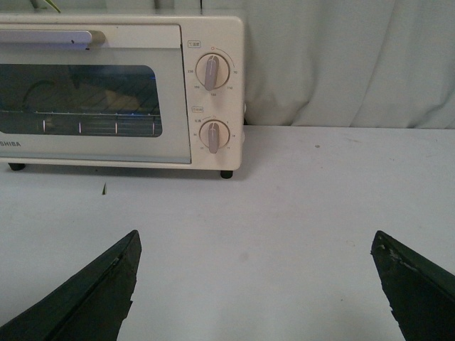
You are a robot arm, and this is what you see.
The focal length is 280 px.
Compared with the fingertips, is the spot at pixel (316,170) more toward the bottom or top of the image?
The spot at pixel (316,170) is closer to the top edge than the fingertips.

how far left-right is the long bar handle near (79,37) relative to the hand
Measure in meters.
From here, 0.150 metres left.

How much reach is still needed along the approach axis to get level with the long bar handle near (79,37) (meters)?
It's 0.221 metres.

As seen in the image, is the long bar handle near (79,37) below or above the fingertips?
The long bar handle near (79,37) appears above the fingertips in the image.

